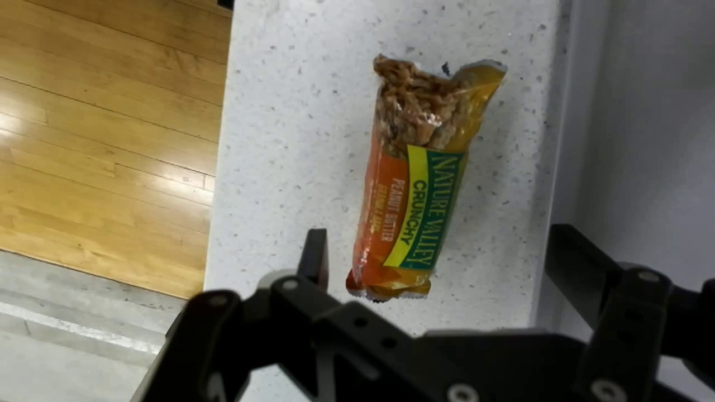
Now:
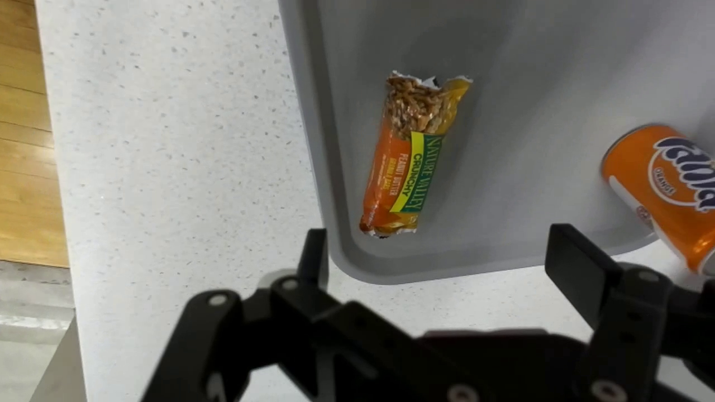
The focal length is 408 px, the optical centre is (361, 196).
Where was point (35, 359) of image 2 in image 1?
[123, 379]
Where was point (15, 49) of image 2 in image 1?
[152, 88]
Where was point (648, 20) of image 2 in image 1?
out of view
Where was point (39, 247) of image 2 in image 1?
[144, 270]
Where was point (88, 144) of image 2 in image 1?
[254, 183]
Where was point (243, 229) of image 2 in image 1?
[413, 305]
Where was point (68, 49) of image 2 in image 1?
[259, 62]
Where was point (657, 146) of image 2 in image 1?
out of view
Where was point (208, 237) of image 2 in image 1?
hidden
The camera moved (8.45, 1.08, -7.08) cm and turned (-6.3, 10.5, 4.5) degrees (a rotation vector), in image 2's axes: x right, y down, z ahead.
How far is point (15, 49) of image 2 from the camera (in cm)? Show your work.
Match in image 1: (152, 88)
Lens distortion: small
Corrected for the turn = (152, 88) rotated by (6.3, -10.5, -4.5) degrees = (24, 44)
Parallax in x = 24 - 15 = 9 px, too small to triangulate
Depth: about 105.7 cm
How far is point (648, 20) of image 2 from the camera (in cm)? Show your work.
Match in image 1: out of view, so can't triangulate
Depth: about 24.9 cm
